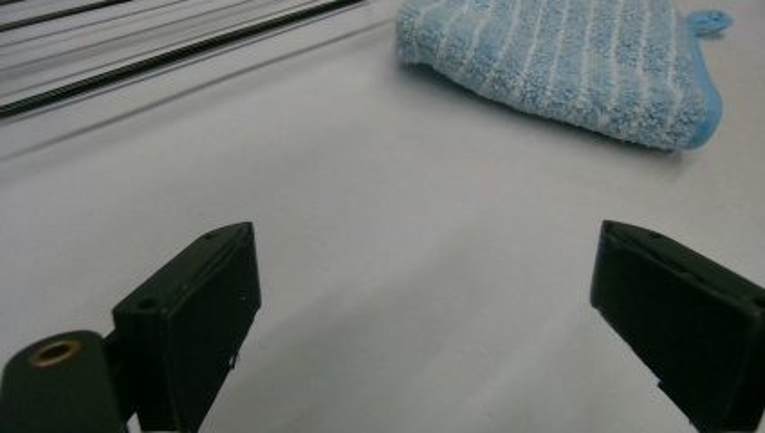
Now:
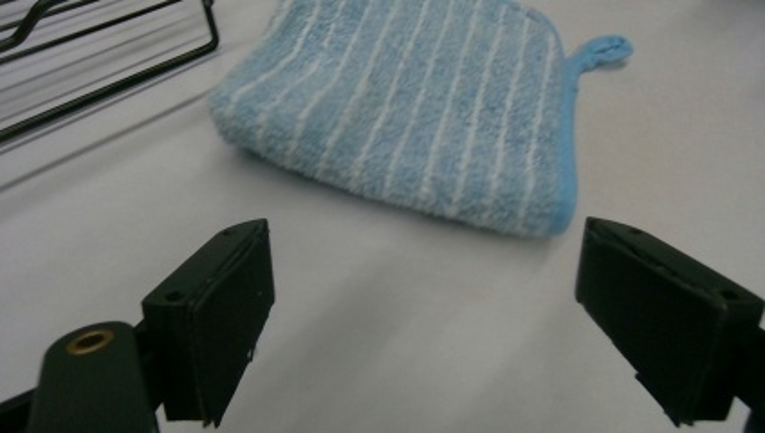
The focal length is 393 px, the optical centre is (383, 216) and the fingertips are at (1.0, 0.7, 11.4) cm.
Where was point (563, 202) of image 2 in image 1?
[710, 111]
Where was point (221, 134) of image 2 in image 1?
[403, 44]
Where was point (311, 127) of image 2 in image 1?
[484, 41]
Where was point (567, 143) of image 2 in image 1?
[701, 71]
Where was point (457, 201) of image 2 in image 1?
[610, 109]
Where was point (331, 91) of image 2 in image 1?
[490, 21]
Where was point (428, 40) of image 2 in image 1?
out of view
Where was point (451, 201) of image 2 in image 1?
[605, 109]
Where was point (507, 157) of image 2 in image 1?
[650, 79]
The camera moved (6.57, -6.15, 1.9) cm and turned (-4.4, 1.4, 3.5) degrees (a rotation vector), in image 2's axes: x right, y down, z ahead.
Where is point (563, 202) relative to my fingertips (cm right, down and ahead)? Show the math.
Match in image 1: (710, 111)
Lens distortion: small
With the camera's turn undone = (710, 111) rotated by (4.4, -1.4, -3.5) degrees = (694, 61)
Disparity in y = 61 - 202 = -141 px
Pixels from centre = 61 - 216 = -155 px
Depth = (focal length * move down - pixels from centre * move ahead) / disparity = (393 * (-6.15) - (-155) * 1.9) / (-141) = (-2416.95 - (-294.5)) / (-141) = -2122.45 / (-141) = 15.1 cm
Right of the camera = (x - centre x) * depth / focal length = (563 - 383) * 15.1 / 393 = 6.9 cm
Down from the camera = (y - centre y) * depth / focal length = (202 - 216) * 15.1 / 393 = -0.5 cm
Offset = (right, down, depth) - fingertips = (6.9, -0.5, 15.1) - (1.0, 0.7, 11.4) = (5.9, -1.2, 3.7) cm
Would closing now pinch that exact spot? no
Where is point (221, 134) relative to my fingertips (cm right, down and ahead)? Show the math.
Match in image 1: (403, 44)
Lens distortion: small
With the camera's turn undone = (403, 44) rotated by (4.4, -1.4, -3.5) degrees = (382, 6)
Disparity in x = 382 - 221 = 161 px
Pixels from centre = 382 - 383 = -1 px
Depth = (focal length * move right - pixels from centre * move ahead) / disparity = (393 * 6.57 - (-1) * 1.9) / 161 = (2582.01 - (-1.9)) / 161 = 2583.91 / 161 = 16.0 cm
Right of the camera = (x - centre x) * depth / focal length = (221 - 383) * 16.0 / 393 = -6.6 cm
Down from the camera = (y - centre y) * depth / focal length = (134 - 216) * 16.0 / 393 = -3.3 cm
Offset = (right, down, depth) - fingertips = (-6.6, -3.3, 16.0) - (1.0, 0.7, 11.4) = (-7.6, -4.0, 4.6) cm
Would closing now pinch that exact spot? no
